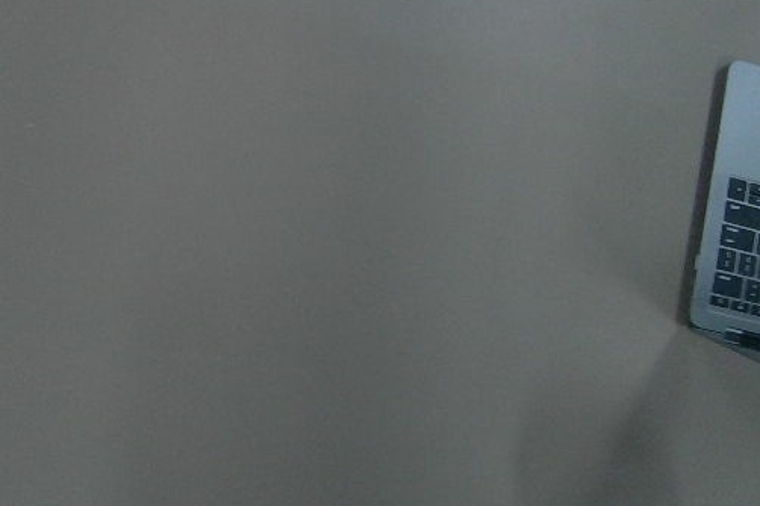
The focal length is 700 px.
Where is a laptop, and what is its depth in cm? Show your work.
Pixel: (745, 214)
Endpoints: (732, 62), (732, 347)
Apparent size = 347 - 62 = 285 px
True size: about 22.1 cm
Depth = focal length * true size / apparent size = 700 * 22.1 / 285 = 54.3 cm
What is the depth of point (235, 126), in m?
0.471
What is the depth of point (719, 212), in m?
0.538
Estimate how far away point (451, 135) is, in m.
0.505
